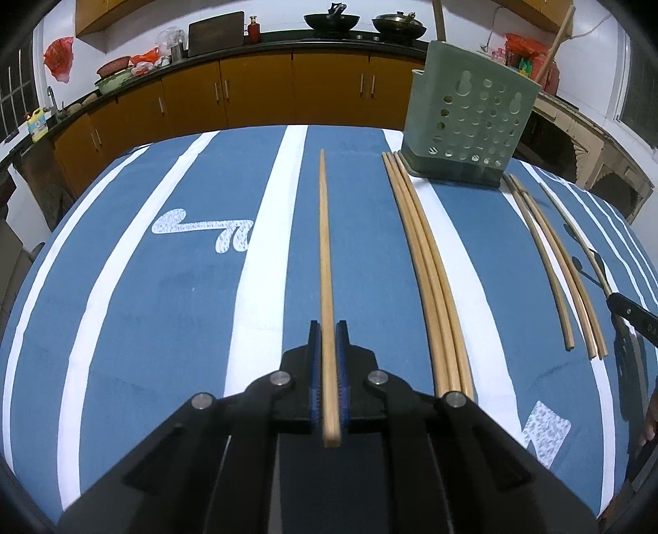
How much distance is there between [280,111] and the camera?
3.804ft

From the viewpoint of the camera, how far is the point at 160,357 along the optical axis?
11.4 cm

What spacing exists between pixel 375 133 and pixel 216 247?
0.27m

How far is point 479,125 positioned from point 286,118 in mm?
1273

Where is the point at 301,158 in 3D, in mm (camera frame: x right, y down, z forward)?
(-29, -117, 252)

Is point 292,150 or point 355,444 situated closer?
point 355,444

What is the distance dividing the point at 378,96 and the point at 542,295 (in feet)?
4.34

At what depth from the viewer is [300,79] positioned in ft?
3.35

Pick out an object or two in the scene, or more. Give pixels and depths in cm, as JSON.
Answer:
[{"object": "green perforated utensil holder", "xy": [469, 123], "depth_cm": 18.8}, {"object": "wooden chopstick", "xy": [325, 247], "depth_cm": 16.5}]

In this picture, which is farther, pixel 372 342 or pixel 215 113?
pixel 215 113

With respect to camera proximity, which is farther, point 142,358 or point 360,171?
point 360,171

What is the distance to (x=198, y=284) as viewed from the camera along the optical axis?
0.15 metres

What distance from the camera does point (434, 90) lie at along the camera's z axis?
0.17 meters

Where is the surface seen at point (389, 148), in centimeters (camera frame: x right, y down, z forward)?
(7.5, -14.8, 28.0)

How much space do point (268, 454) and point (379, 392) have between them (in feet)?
0.12

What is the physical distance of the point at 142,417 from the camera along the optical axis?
0.295 ft

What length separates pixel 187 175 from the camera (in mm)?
234

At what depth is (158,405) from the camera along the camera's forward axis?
3.81 inches
